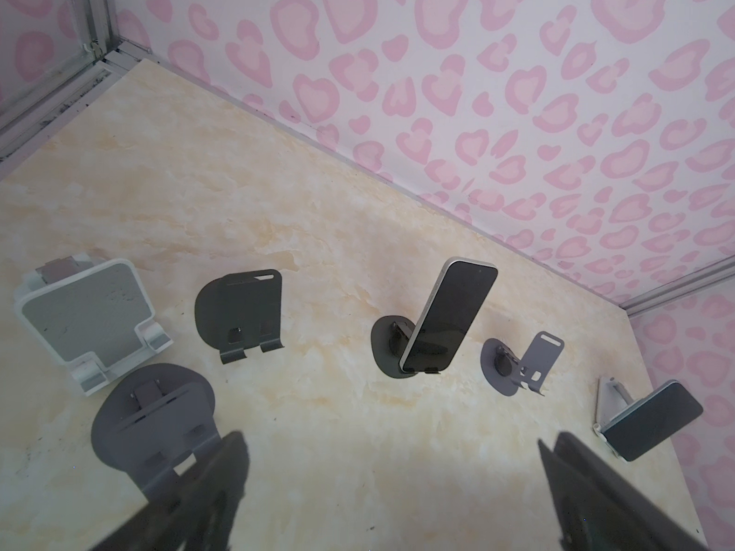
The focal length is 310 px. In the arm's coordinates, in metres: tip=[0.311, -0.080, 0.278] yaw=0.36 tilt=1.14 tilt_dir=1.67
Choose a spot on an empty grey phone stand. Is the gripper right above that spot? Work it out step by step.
Empty grey phone stand: pixel (525, 363)
Where the gripper would land: (248, 486)
Gap right in the image ≈ 0.329 m
Gap up in the image ≈ 0.141 m
Image right, in the arm's axes = (cos(yaw), sin(yaw)) = (cos(0.36), sin(0.36)) = (0.936, 0.352)
Image up, in the arm's axes = (-sin(yaw), cos(yaw)) = (-0.352, 0.936)
Move = gap right * image right + gap up * image up = 0.329 * (0.936, 0.352) + 0.141 * (-0.352, 0.936) = (0.258, 0.248) m
New position = tip + move = (0.311, -0.080) + (0.258, 0.248) = (0.569, 0.168) m
Distance to move = sqrt(0.258^2 + 0.248^2) = 0.358 m
Lined up (within 0.02 m)? 0.358 >= 0.02, so no
